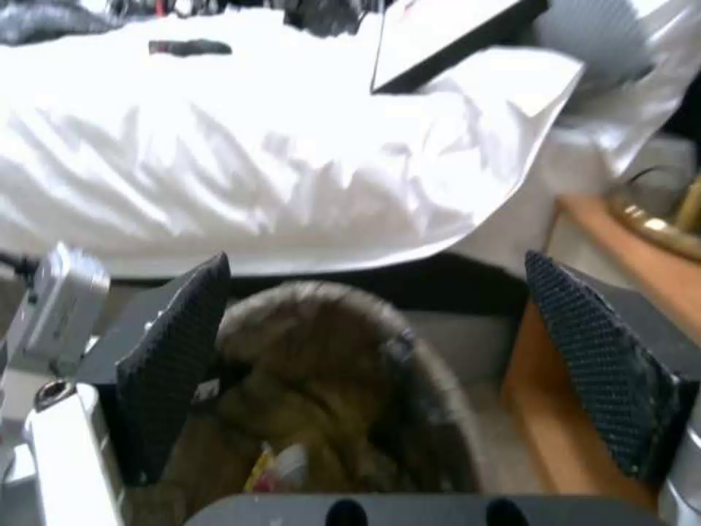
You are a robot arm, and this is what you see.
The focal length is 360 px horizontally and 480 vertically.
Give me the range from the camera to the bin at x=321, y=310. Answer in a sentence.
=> The camera's distance to the bin at x=321, y=310 comes out to 0.240 m.
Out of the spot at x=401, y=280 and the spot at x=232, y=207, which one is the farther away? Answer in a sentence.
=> Ranking the spot at x=401, y=280 and the spot at x=232, y=207 by depth, the farther comes out as the spot at x=401, y=280.
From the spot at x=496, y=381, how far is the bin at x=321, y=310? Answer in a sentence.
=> The distance of the spot at x=496, y=381 from the bin at x=321, y=310 is about 0.779 m.
